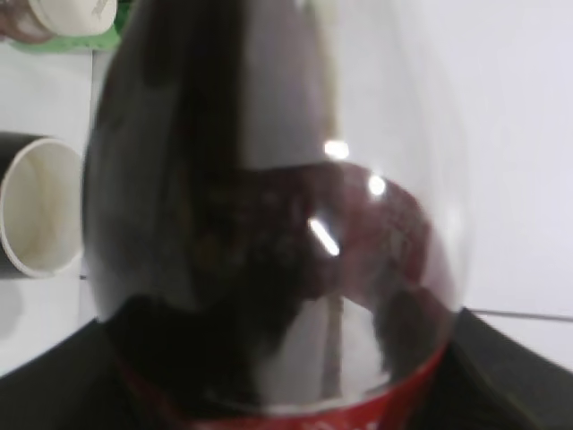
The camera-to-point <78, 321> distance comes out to 355 mm.
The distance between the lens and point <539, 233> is 423 mm.
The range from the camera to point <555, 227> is 419 mm.
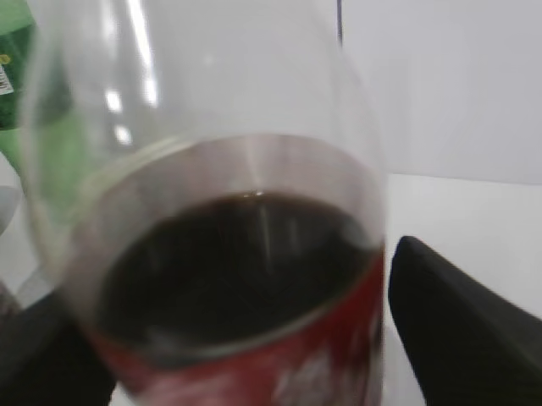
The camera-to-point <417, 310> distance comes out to 94 mm.
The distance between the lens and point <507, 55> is 234 mm.
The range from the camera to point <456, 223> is 232 mm.
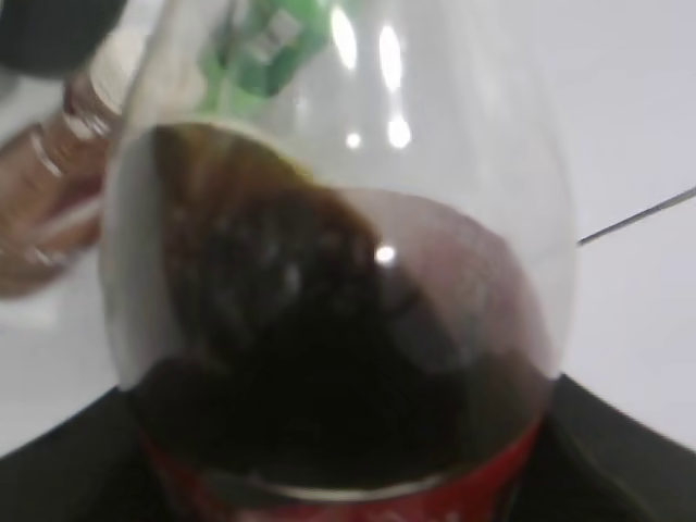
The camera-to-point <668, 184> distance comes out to 293 mm.
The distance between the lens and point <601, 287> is 318 mm.
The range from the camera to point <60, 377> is 236 mm.
